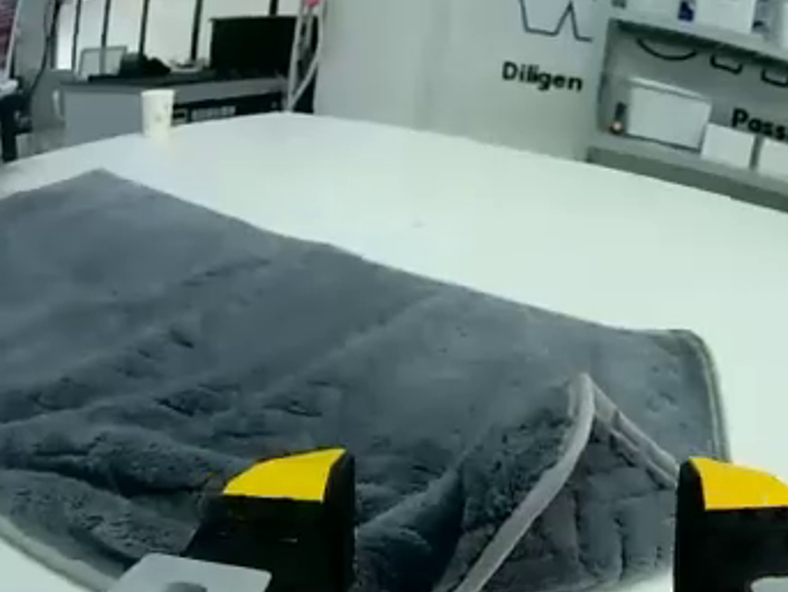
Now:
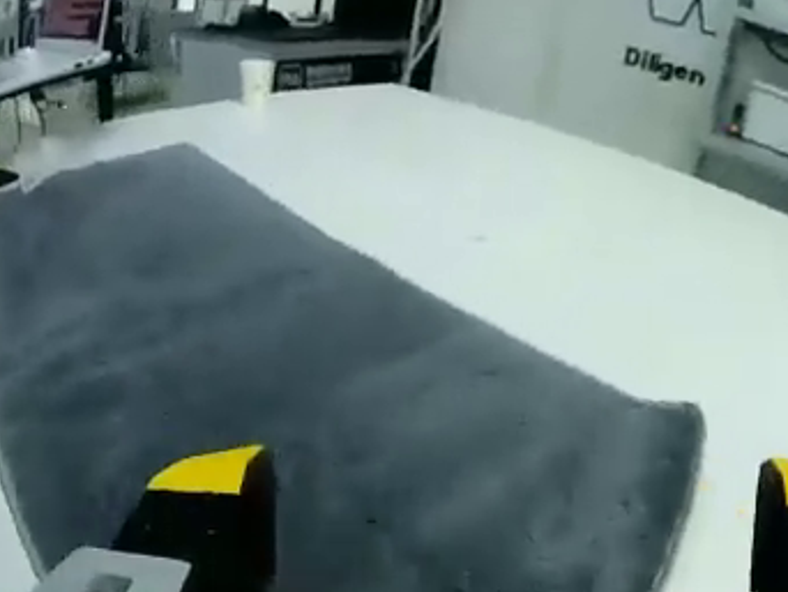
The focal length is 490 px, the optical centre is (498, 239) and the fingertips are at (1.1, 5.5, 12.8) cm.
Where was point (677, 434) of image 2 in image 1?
[674, 354]
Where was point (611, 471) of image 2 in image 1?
[625, 384]
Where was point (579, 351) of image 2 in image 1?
[554, 301]
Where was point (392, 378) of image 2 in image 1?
[377, 340]
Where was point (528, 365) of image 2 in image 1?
[512, 314]
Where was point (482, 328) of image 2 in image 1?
[455, 290]
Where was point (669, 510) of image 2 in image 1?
[698, 408]
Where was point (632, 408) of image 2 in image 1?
[623, 337]
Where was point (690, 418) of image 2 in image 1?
[681, 341]
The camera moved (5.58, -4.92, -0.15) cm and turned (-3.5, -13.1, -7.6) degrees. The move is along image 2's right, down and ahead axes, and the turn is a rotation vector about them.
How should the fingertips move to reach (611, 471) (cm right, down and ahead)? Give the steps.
Same point in image 1: (625, 384)
Lens distortion: significant, but it mostly cancels in the depth
With the camera's turn undone = (625, 384) rotated by (3.5, 13.1, 7.6) degrees = (730, 387)
Shift in x = 730 - 611 = 119 px
Pixels from centre = 730 - 498 = 232 px
Depth = (focal length * move right - pixels from centre * move ahead) / shift = (490 * 5.58 - 232 * (-0.15)) / 119 = (2734.2 - (-34.8)) / 119 = 2769 / 119 = 23.3 cm
Right of the camera ≈ 5.9 cm
Down from the camera ≈ 12.3 cm
Offset = (right, down, depth) - fingertips = (5.9, 12.3, 23.3) - (1.1, 5.5, 12.8) = (4.8, 6.8, 10.5) cm
Is that point where the fingertips would close? no
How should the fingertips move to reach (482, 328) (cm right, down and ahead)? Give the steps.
Same point in image 1: (455, 290)
Lens distortion: small
With the camera's turn undone = (455, 290) rotated by (3.5, 13.1, 7.6) degrees = (563, 261)
Shift in x = 563 - 482 = 81 px
Pixels from centre = 563 - 498 = 65 px
Depth = (focal length * move right - pixels from centre * move ahead) / shift = (490 * 5.58 - 65 * (-0.15)) / 81 = (2734.2 - (-9.75)) / 81 = 2743.95 / 81 = 33.9 cm
Right of the camera = (x - centre x) * depth / focal length = (482 - 498) * 33.9 / 490 = -1.1 cm
Down from the camera = (y - centre y) * depth / focal length = (328 - 239) * 33.9 / 490 = 6.2 cm
Offset = (right, down, depth) - fingertips = (-1.1, 6.2, 33.9) - (1.1, 5.5, 12.8) = (-2.2, 0.7, 21.1) cm
Is that point where the fingertips would close? no
